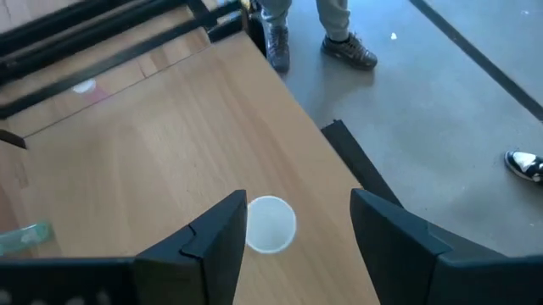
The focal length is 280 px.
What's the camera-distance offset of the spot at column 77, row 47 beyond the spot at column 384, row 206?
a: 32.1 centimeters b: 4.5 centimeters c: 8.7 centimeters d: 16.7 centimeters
a
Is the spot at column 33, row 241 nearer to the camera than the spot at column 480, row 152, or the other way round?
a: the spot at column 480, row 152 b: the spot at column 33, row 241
b
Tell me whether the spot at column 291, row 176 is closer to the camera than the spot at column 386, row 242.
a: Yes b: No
b
